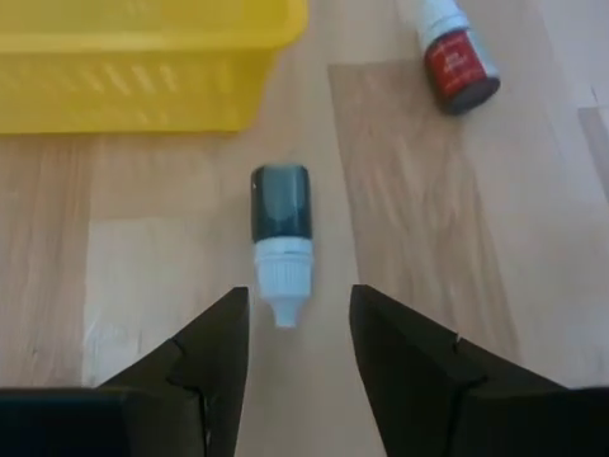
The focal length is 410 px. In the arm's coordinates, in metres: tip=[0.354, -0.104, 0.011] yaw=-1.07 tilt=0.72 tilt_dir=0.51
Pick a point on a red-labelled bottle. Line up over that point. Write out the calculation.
Red-labelled bottle: at (454, 57)
Going straight down, the gripper lands at: (302, 312)
Error right in the image ≈ 0.054 m
Error up in the image ≈ 0.083 m
Image right, in the arm's axes = (cos(yaw), sin(yaw)) = (cos(-1.07), sin(-1.07)) = (0.480, -0.877)
Image up, in the arm's axes = (-sin(yaw), cos(yaw)) = (0.877, 0.480)
Move = error right · image right + error up · image up = 0.054 · (0.480, -0.877) + 0.083 · (0.877, 0.480) = (0.099, -0.008) m
New position = tip + move = (0.354, -0.104) + (0.099, -0.008) = (0.453, -0.112) m
Length of the move = √(0.099² + (-0.008)²) = 0.099 m
Lined up before the move (within 0.02 m)? 0.099 ≥ 0.02, so no
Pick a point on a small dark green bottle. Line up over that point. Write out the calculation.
Small dark green bottle: at (281, 216)
Going straight down, the gripper lands at: (302, 312)
Error right in the image ≈ -0.006 m
Error up in the image ≈ 0.026 m
Image right, in the arm's axes = (cos(yaw), sin(yaw)) = (cos(-1.07), sin(-1.07)) = (0.480, -0.877)
Image up, in the arm's axes = (-sin(yaw), cos(yaw)) = (0.877, 0.480)
Move = error right · image right + error up · image up = -0.006 · (0.480, -0.877) + 0.026 · (0.877, 0.480) = (0.020, 0.018) m
New position = tip + move = (0.354, -0.104) + (0.020, 0.018) = (0.374, -0.086) m
Length of the move = √(0.020² + 0.018²) = 0.027 m
Lined up before the move (within 0.02 m)? 0.027 ≥ 0.02, so no
